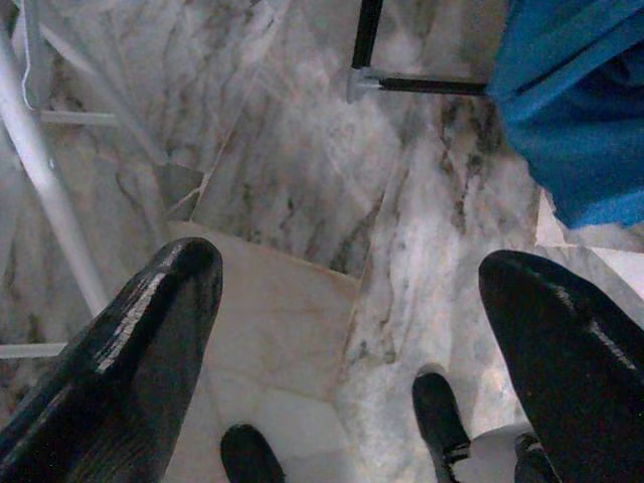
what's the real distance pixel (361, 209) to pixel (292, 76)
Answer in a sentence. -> My estimate is 29.7 centimetres.
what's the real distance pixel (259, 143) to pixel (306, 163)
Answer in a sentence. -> My estimate is 9.2 centimetres.
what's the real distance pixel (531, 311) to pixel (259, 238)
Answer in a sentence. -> My estimate is 62.2 centimetres.
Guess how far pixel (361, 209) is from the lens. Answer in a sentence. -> That's 72.2 centimetres.
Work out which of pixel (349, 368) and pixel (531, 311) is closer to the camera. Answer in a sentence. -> Pixel (531, 311) is in front.
